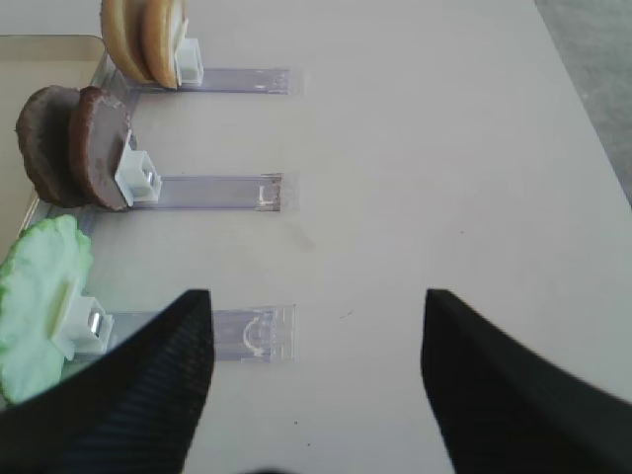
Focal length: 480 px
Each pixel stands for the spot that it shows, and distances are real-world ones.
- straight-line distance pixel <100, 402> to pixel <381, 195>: 357 millimeters
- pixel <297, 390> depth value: 313 millimeters
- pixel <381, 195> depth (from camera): 412 millimeters
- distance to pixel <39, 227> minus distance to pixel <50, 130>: -75 millimeters
